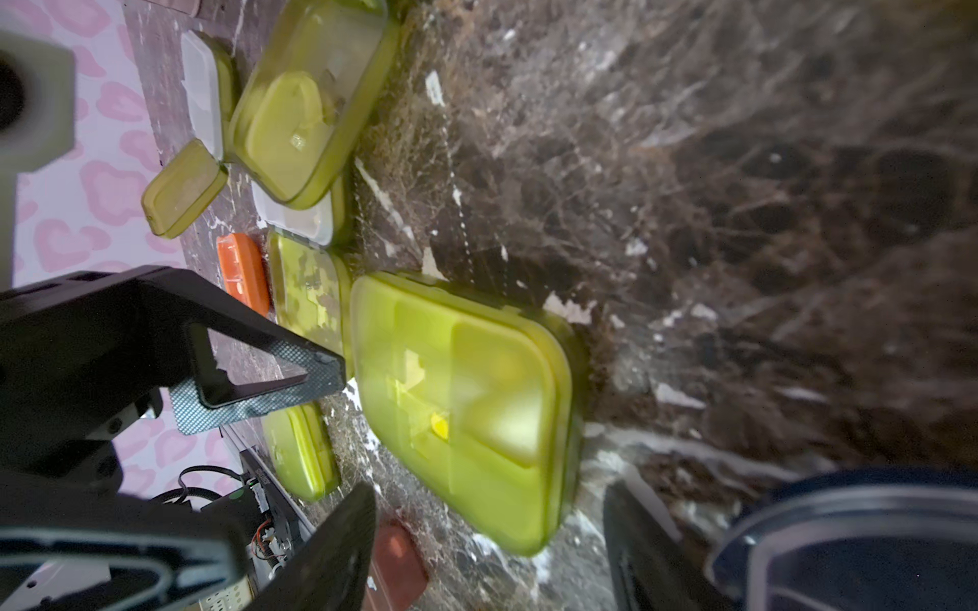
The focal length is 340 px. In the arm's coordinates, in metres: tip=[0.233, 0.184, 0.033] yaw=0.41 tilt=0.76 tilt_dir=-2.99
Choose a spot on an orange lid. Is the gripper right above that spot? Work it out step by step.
Orange lid: pixel (239, 255)
Going straight down, the gripper lands at: (495, 494)
Gap right in the image ~ -0.259 m
Gap up in the image ~ 0.036 m
Image right, in the arm's axes = (cos(yaw), sin(yaw)) = (cos(0.41), sin(0.41)) = (0.917, 0.399)
Image up, in the arm's axes = (-sin(yaw), cos(yaw)) = (-0.399, 0.917)
Move = gap right * image right + gap up * image up = -0.259 * (0.917, 0.399) + 0.036 * (-0.399, 0.917) = (-0.252, -0.070) m
Goal = tip + move = (0.233, 0.184) + (-0.252, -0.070) = (-0.019, 0.114) m
Distance to move = sqrt((-0.252)**2 + (-0.070)**2) = 0.262 m
Lined up (within 0.02 m)? 0.262 >= 0.02, so no
